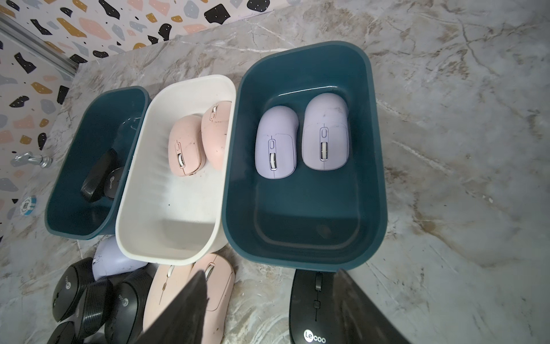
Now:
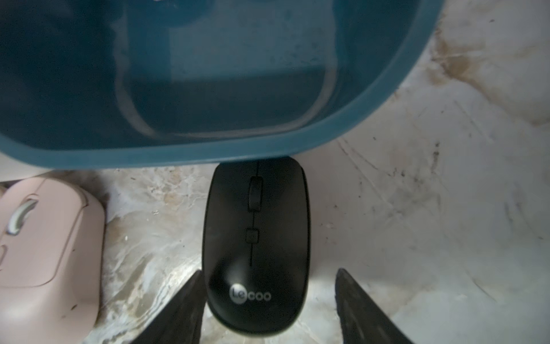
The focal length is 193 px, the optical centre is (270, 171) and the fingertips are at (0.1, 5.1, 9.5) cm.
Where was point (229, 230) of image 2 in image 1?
[305, 299]
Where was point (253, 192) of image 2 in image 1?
[318, 281]
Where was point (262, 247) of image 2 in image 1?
[322, 311]
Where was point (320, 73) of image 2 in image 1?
[353, 220]
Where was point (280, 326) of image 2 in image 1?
out of view
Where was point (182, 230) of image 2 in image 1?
[274, 295]
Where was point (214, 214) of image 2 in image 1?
[297, 289]
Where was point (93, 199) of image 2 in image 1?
[232, 268]
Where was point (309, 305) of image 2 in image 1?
out of view
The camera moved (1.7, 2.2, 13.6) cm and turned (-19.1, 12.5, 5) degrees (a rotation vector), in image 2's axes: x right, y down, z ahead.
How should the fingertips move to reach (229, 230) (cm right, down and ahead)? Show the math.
Match in image 1: (305, 299)
Lens distortion: small
Corrected for the turn = (305, 299) rotated by (19.1, -12.5, -5) degrees = (267, 218)
Shift in x = 267 - 229 = 38 px
Pixels from centre = 267 - 270 = -3 px
Depth = (focal length * move right - pixels from centre * move ahead) / shift = (193 * 1.7 - (-3) * 13.6) / 38 = (328.1 - (-40.8)) / 38 = 368.9 / 38 = 9.7 cm
Right of the camera ~ -2.1 cm
Down from the camera ~ 2.7 cm
From the fingertips = (right, down, depth) - fingertips = (-2.1, 2.7, 9.7) - (0.1, 5.1, 9.5) = (-2.2, -2.4, 0.2) cm
Is that point where the fingertips would close? no
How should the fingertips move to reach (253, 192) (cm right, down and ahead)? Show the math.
Match in image 1: (318, 281)
Lens distortion: small
Corrected for the turn = (318, 281) rotated by (19.1, -12.5, -5) degrees = (277, 203)
Shift in x = 277 - 253 = 24 px
Pixels from centre = 277 - 270 = 7 px
Depth = (focal length * move right - pixels from centre * move ahead) / shift = (193 * 1.7 - 7 * 13.6) / 24 = (328.1 - 95.2) / 24 = 232.9 / 24 = 9.7 cm
Right of the camera = (x - centre x) * depth / focal length = (253 - 270) * 9.7 / 193 = -0.9 cm
Down from the camera = (y - centre y) * depth / focal length = (192 - 171) * 9.7 / 193 = 1.1 cm
From the fingertips = (right, down, depth) - fingertips = (-0.9, 1.1, 9.7) - (0.1, 5.1, 9.5) = (-1.0, -4.0, 0.2) cm
Is that point where the fingertips would close? no
